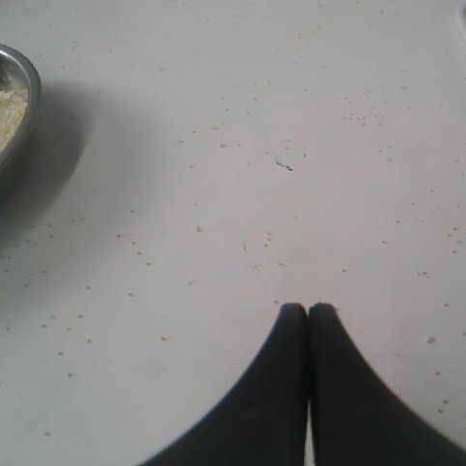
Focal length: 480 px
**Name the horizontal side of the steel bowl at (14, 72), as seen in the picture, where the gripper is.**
right

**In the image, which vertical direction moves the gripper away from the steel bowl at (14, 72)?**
down

